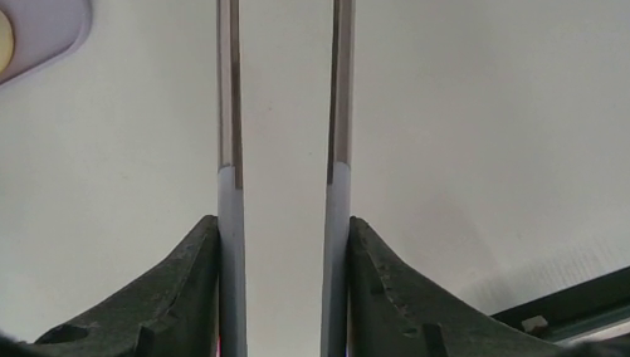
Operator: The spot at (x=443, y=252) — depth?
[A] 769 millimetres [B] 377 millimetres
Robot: B
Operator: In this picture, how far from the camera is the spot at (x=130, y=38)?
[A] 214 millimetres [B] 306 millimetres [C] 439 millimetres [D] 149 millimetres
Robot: C
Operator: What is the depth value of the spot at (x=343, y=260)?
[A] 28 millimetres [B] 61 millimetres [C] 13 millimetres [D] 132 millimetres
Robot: D
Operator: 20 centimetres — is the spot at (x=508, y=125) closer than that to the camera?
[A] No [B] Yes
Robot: A
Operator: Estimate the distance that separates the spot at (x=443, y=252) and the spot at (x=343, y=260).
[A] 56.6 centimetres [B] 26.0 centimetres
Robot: B
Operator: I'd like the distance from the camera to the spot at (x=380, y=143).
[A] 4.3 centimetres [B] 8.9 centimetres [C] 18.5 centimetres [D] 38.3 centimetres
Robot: D
